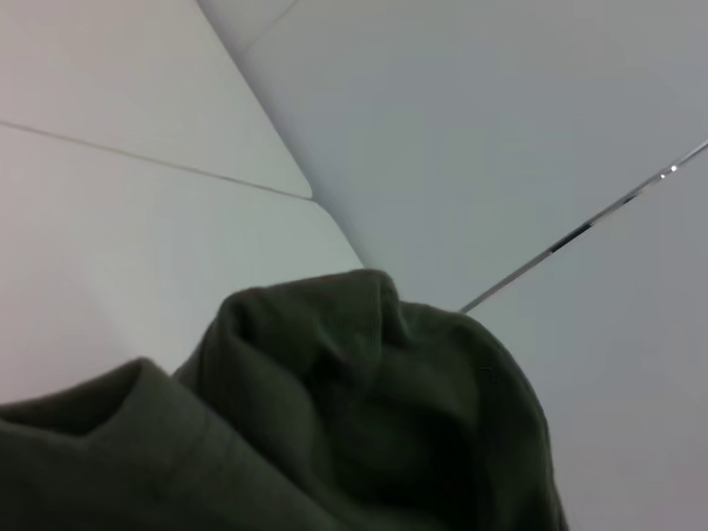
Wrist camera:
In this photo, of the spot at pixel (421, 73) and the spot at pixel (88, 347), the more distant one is the spot at pixel (421, 73).
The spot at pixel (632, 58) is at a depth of 649 millimetres.
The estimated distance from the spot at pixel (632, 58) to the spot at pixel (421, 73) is 197 millimetres.
